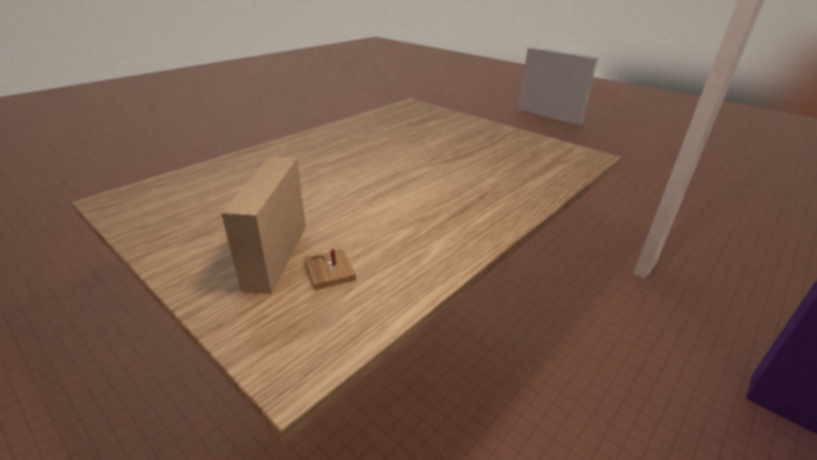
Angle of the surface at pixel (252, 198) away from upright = 90°
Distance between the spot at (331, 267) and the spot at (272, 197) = 162 mm
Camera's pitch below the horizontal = 33°
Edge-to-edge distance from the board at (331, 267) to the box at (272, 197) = 33 mm
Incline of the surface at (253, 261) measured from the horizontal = 90°
